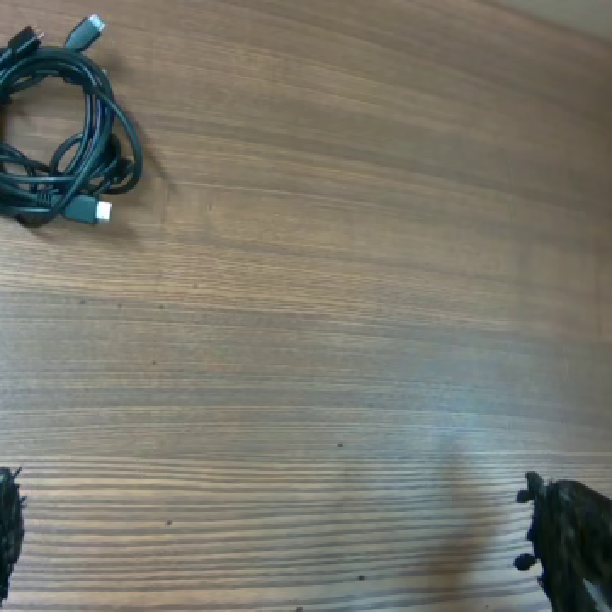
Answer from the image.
Along the approach vector, what's the offset from the TCP to the small plug at (82, 36)? Answer: 38.9 centimetres
Does the small plug at (82, 36) lie left or right of the jaws? Answer: Left
As viewed from the wrist camera, by how much is the small plug at (82, 36) above or below the gripper's line? Answer: Up by 7.4 centimetres
